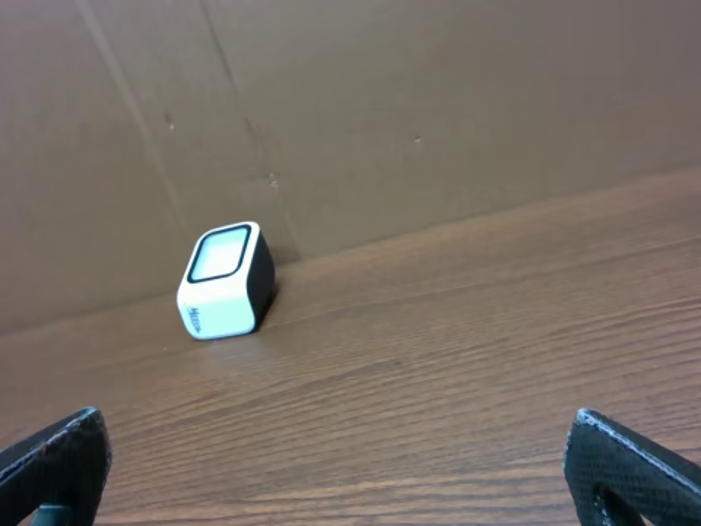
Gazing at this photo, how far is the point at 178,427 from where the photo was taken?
417 millimetres

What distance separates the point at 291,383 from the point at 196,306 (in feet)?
0.53

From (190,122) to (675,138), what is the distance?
580 millimetres

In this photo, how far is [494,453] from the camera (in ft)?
0.99

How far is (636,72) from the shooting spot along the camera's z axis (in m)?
0.53

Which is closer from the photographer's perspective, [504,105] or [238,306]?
[238,306]

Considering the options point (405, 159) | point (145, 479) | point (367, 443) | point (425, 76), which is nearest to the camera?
point (367, 443)

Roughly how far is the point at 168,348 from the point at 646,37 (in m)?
0.63

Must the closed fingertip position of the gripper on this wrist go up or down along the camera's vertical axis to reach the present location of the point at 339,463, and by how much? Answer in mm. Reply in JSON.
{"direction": "down", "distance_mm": 105}

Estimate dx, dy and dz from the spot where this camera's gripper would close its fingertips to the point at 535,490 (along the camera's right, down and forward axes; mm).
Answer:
(108, 95, 177)

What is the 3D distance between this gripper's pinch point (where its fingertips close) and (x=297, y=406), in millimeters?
314

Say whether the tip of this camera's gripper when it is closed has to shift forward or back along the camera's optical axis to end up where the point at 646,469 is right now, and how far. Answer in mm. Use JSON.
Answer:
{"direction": "back", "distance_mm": 22}

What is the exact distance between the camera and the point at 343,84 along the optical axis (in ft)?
1.83

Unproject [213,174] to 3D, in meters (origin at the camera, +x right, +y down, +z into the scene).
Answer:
(-0.183, -0.118, 0.625)

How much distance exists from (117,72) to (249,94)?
0.17 meters

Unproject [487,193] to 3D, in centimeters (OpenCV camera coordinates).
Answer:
(17.1, -8.7, 60.1)

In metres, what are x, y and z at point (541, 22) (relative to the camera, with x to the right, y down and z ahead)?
(0.205, -0.259, 0.512)

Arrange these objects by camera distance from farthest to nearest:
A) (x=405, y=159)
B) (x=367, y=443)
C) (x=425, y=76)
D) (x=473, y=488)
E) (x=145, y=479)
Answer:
1. (x=405, y=159)
2. (x=425, y=76)
3. (x=145, y=479)
4. (x=367, y=443)
5. (x=473, y=488)

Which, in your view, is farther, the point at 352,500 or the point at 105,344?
the point at 105,344

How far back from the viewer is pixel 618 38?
0.51 m

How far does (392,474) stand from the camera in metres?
0.31

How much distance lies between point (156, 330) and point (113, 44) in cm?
35.8

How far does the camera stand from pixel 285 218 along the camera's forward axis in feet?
2.11

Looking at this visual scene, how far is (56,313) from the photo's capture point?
0.76 metres

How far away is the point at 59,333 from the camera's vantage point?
69.8 centimetres

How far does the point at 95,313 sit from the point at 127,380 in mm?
266

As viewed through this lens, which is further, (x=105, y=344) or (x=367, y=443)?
(x=105, y=344)
